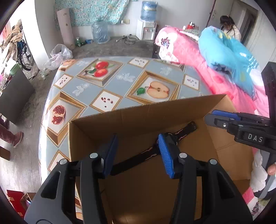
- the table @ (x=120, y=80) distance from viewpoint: 317 mm
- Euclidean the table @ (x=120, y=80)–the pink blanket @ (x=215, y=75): 395 mm
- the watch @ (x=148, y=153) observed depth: 208 mm
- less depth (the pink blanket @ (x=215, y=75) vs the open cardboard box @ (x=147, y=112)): The open cardboard box
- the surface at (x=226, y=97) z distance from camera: 176 mm
